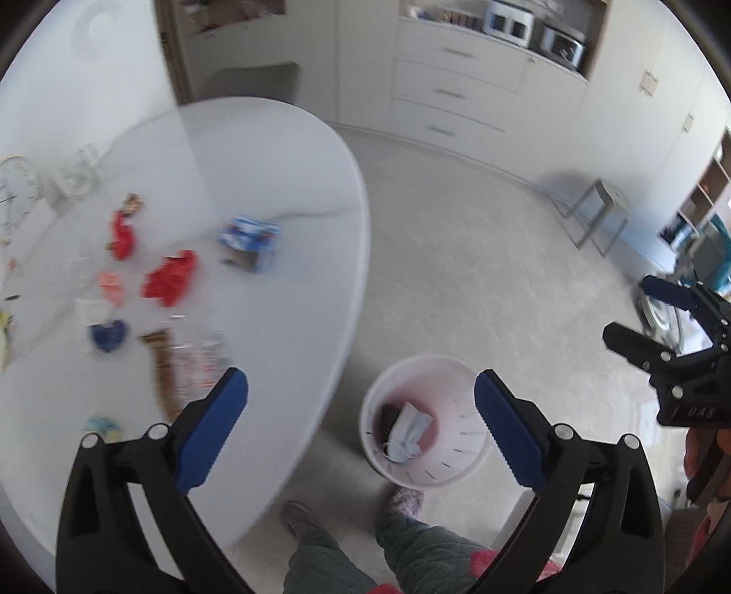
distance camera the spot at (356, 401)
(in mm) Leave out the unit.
957
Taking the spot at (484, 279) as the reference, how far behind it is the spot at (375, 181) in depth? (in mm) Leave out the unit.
313
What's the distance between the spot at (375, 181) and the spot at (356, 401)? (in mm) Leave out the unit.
1216
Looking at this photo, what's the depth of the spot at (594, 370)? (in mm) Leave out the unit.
1017
